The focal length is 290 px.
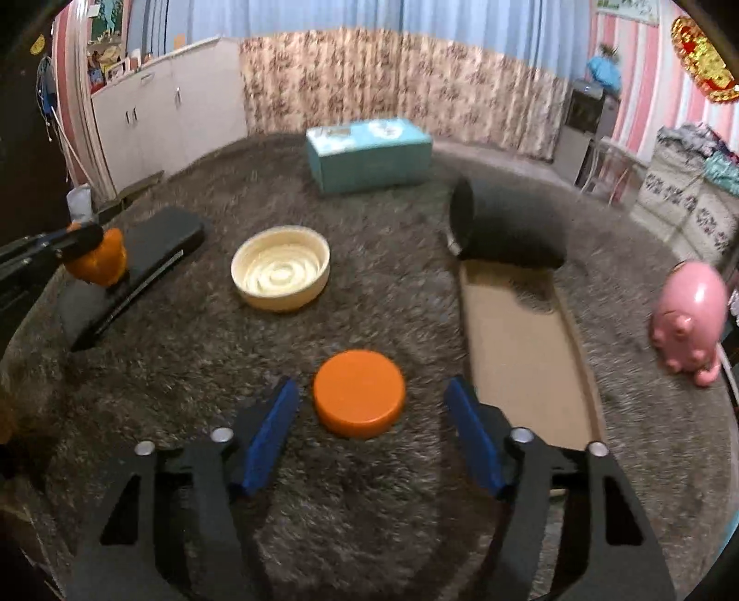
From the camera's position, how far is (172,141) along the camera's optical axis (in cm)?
116.2

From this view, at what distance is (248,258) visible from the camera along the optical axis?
172 mm

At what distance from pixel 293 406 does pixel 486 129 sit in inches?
107.52

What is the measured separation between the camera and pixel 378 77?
164.3 cm

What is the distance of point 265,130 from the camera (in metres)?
1.840

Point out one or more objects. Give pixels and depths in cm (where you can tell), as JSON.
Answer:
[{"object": "pink pig mug", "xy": [691, 319]}, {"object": "orange round lid", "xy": [359, 393], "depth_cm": 11.6}, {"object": "teal box", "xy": [370, 155], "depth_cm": 22.7}, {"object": "cream bowl", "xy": [281, 268], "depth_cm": 17.6}, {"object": "black cup", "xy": [504, 231], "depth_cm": 16.0}, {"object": "beige phone case", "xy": [522, 352], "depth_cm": 14.3}]

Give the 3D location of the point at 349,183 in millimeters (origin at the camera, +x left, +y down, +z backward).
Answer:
(20, -108, -241)

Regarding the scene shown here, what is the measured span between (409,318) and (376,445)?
0.073 meters

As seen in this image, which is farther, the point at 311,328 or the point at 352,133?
the point at 352,133

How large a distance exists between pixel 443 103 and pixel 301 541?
257.9 cm

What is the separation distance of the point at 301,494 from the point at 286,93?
234.8 centimetres

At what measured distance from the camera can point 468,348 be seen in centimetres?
14.5

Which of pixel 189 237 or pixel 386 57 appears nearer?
pixel 189 237

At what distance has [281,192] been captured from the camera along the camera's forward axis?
9.91 inches

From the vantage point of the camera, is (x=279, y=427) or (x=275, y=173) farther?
(x=275, y=173)

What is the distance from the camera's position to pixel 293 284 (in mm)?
170

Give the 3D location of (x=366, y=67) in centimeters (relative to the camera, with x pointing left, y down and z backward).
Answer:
(3.7, -173.3, -157.1)

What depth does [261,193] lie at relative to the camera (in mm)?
252
